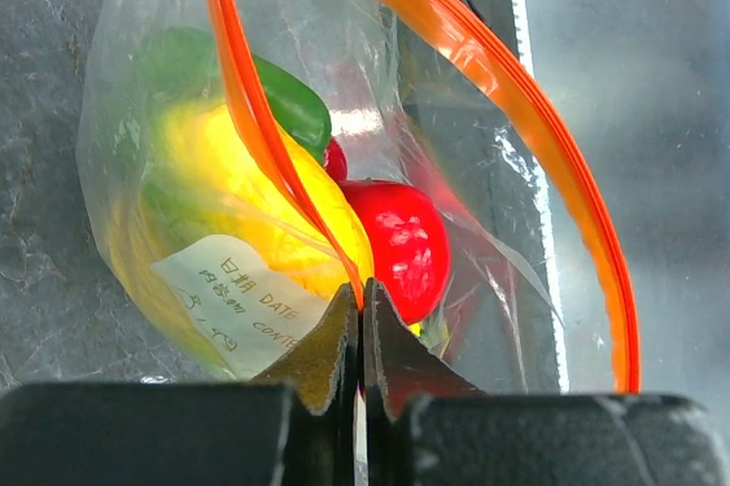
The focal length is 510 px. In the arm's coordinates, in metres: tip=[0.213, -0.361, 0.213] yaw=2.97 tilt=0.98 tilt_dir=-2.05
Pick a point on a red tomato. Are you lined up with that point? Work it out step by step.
Red tomato: pixel (402, 222)
Spot straight below the gripper: (237, 269)
Error right in the picture ~ 0.042 m
Error up in the picture ~ 0.025 m
Picture right, in the arm's axes = (cos(yaw), sin(yaw)) = (cos(2.97), sin(2.97)) = (-0.985, 0.171)
Picture up, in the arm's axes = (-sin(yaw), cos(yaw)) = (-0.171, -0.985)
Move = error right * picture right + error up * picture up = 0.042 * (-0.985, 0.171) + 0.025 * (-0.171, -0.985) = (-0.046, -0.017) m
Target = tip + move = (0.213, -0.361) + (-0.046, -0.017) = (0.167, -0.378) m
Distance to move = sqrt((-0.046)**2 + (-0.017)**2) = 0.049 m
Lined up (within 0.02 m)? 0.049 >= 0.02, so no
